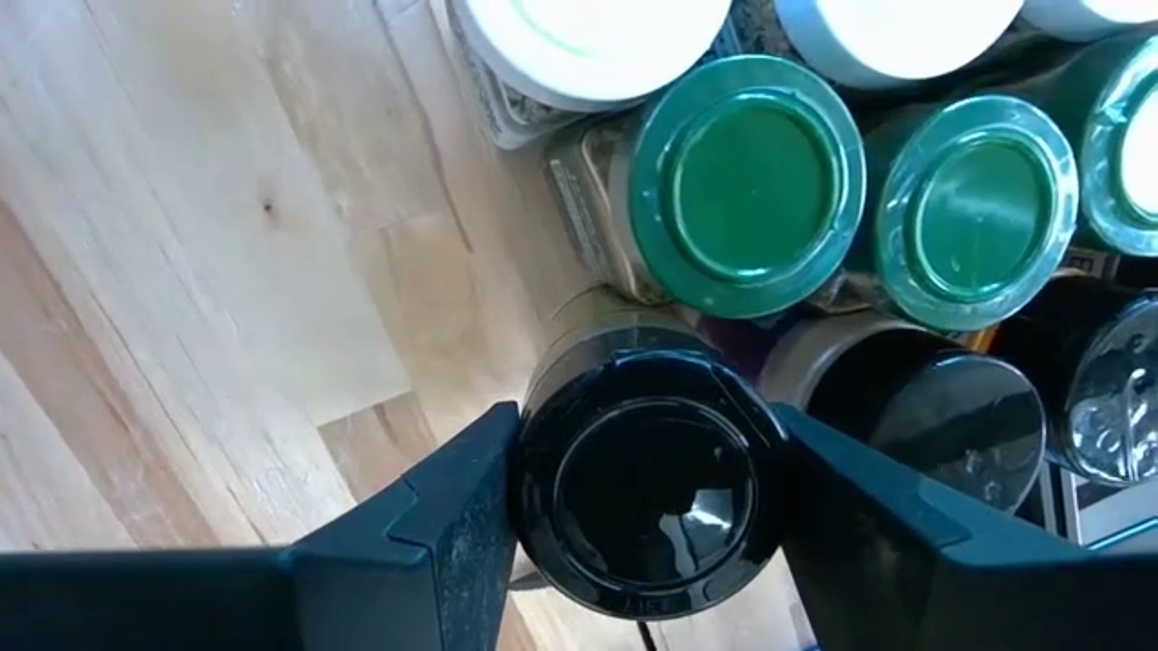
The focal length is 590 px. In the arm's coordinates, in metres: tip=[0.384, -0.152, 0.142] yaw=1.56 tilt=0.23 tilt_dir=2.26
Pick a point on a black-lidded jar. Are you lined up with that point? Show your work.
Black-lidded jar: at (646, 487)
Going straight down, the gripper lands at: (649, 427)
Error right in the picture ~ -0.006 m
Error up in the picture ~ -0.002 m
Picture right, in the arm's axes = (cos(yaw), sin(yaw)) = (cos(1.56), sin(1.56)) = (0.011, 1.000)
Picture up, in the arm's axes = (-sin(yaw), cos(yaw)) = (-1.000, 0.011)
Move = error right * picture right + error up * picture up = -0.006 * (0.011, 1.000) + (-0.002) * (-1.000, 0.011) = (0.002, -0.006) m
New position = tip + move = (0.384, -0.152) + (0.002, -0.006) = (0.386, -0.158) m
Distance to move = sqrt(0.002**2 + (-0.006)**2) = 0.006 m
Lined up (within 0.02 m)? 0.006 < 0.02, so yes
